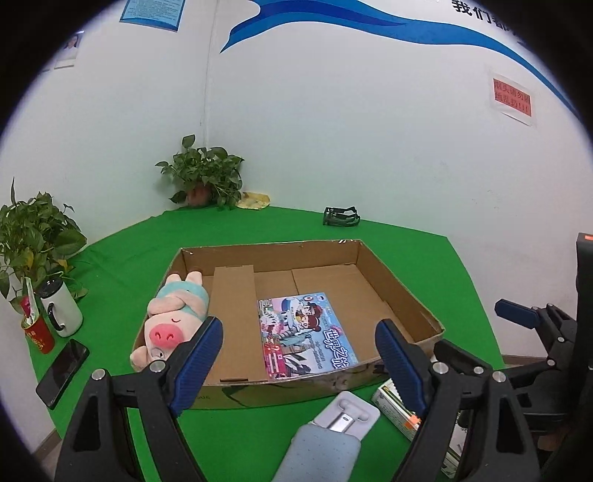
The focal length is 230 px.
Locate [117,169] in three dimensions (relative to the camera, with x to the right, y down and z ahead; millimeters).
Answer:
(-852, -399, 754)

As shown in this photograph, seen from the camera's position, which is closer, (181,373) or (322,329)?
(181,373)

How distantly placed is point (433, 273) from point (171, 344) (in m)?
0.670

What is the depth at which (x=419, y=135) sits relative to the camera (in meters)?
0.792

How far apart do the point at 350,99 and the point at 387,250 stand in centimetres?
71.1

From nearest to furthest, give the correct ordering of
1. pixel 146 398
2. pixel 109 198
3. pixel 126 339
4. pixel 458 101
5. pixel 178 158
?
pixel 146 398
pixel 126 339
pixel 458 101
pixel 109 198
pixel 178 158

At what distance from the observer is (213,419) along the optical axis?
0.745 ft

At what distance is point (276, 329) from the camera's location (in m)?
0.342

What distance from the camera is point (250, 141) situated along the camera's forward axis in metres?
1.117

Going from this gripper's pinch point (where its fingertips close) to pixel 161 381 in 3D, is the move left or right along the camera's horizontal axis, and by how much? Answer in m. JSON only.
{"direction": "left", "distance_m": 0.051}

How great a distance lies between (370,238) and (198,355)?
815 mm

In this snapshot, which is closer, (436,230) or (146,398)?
(146,398)

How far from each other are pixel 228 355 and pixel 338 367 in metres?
0.147

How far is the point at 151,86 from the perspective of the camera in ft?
2.415

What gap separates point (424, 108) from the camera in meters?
0.727

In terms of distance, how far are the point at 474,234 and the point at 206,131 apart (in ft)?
5.291

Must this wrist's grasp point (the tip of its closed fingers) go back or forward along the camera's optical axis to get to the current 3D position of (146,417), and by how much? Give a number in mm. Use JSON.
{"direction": "back", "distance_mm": 86}

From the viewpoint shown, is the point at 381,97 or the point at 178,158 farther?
the point at 178,158

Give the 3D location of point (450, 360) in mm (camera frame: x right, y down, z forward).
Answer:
(111, 78, 125)

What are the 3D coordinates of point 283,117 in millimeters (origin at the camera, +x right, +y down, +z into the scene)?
(-77, -692, 1001)

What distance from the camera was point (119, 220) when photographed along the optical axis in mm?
841

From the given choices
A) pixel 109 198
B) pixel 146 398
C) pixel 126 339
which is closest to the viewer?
pixel 146 398

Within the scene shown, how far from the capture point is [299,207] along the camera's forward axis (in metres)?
1.166

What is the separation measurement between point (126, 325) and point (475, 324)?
76.8 centimetres

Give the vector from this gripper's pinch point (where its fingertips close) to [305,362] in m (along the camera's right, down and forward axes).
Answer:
(0.009, 0.114, 0.156)

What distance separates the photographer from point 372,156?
0.922 meters

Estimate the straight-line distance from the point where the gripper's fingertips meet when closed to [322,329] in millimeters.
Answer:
232
